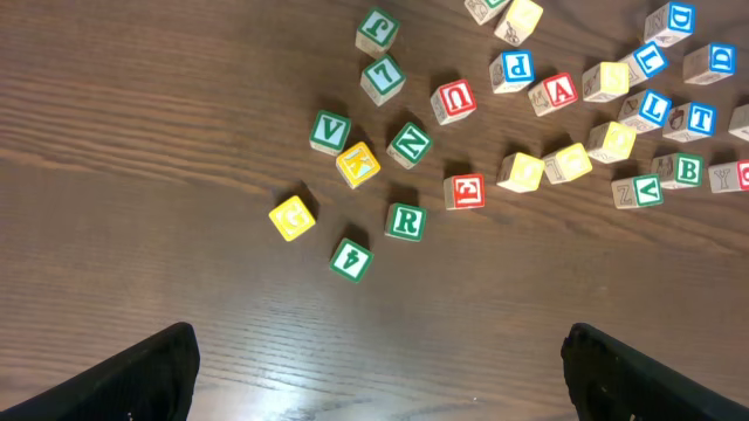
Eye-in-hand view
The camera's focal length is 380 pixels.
Q1. Rotate this picture by 180°. Which side is the green block at pixel [352, 259] on relative to the yellow block at pixel [574, 159], right or left?
A1. Right

Q2. Of the yellow block at pixel [574, 159] or the yellow cube at pixel [293, 218], which would a left-moving sweep hit last?
A2. The yellow cube

Q3. Discarding the one that sits lower in the picture, which of the green block at pixel [352, 259] or the yellow block at pixel [574, 159] is kept?
A3. The yellow block

